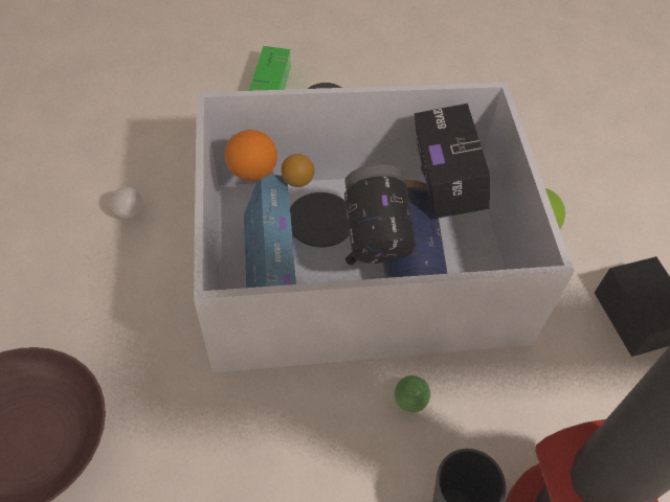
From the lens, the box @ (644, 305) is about 838 millimetres away.
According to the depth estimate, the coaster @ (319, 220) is 966 millimetres from the camera.
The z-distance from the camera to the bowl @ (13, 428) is 788 millimetres.
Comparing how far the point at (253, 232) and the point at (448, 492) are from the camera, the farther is the point at (253, 232).
